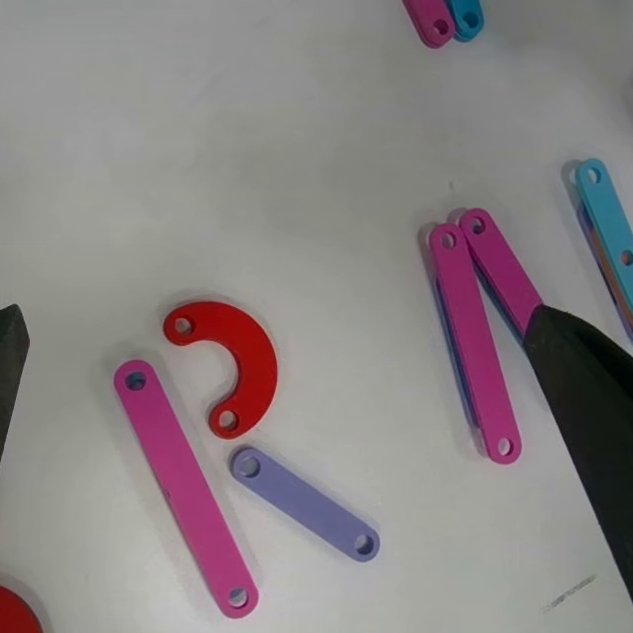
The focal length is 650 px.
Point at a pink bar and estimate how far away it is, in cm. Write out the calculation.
Position in the image: (172, 462)
Edges: (126, 363), (244, 614)
Apparent size = √((244 − 126)² + (614 − 363)²) = 277 px
Real size ≈ 13.1 cm
Distance = focal length × real size / apparent size = 650 × 13.1 / 277 = 30.7 cm
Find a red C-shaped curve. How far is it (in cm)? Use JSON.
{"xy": [217, 322], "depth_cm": 31.4}
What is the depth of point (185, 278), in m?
0.318
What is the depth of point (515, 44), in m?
0.370
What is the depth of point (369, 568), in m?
0.326
